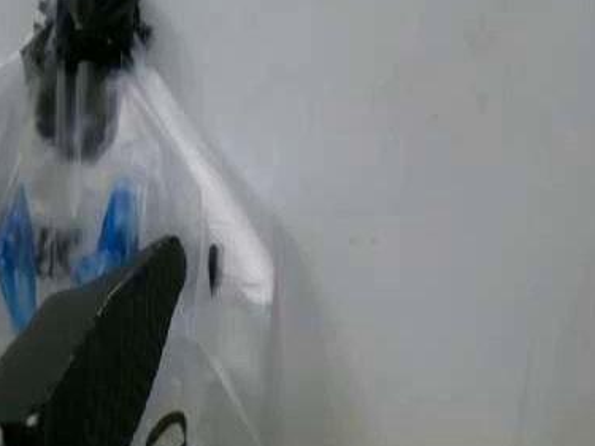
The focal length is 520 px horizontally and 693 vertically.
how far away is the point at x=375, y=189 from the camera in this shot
Approximately 16.9 inches.
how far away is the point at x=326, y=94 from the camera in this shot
Approximately 16.9 inches.
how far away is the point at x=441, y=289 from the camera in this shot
Approximately 16.9 inches.
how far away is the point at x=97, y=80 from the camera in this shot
Approximately 15.8 inches.
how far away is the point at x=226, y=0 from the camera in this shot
Approximately 16.9 inches.
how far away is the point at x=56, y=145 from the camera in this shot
Approximately 16.1 inches.
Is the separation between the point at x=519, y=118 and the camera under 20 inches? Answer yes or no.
Yes.
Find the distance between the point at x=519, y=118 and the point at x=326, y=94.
Approximately 6.6 inches.
